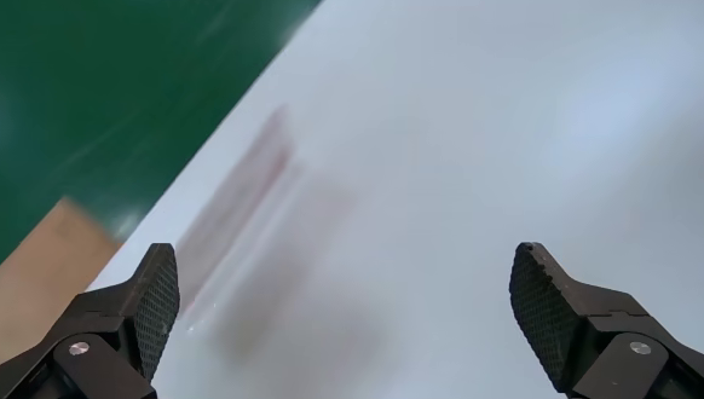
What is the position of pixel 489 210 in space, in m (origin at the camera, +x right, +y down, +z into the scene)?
(0.130, 0.012, 0.522)

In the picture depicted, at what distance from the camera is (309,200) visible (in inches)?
19.90

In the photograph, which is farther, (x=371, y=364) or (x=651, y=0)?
(x=651, y=0)

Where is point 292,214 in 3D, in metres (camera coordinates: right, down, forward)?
(-0.058, 0.015, 0.500)

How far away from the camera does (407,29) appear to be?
1.833ft

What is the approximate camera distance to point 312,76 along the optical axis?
0.532 metres

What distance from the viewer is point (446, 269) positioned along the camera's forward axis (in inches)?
19.78

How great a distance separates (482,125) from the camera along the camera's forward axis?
0.542 m

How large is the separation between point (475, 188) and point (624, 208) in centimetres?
14.5

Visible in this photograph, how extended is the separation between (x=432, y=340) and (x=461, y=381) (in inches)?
1.73

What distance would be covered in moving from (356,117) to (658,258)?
319mm

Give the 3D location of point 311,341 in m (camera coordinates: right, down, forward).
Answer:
(-0.038, 0.129, 0.471)

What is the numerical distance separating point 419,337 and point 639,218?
0.809 feet

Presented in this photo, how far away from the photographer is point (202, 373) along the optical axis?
452 millimetres

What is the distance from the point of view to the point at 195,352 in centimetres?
45.5

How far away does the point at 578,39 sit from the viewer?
0.575 metres

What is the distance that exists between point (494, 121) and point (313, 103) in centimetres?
18.0

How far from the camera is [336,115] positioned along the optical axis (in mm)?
529

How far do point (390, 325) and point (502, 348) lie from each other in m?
0.105
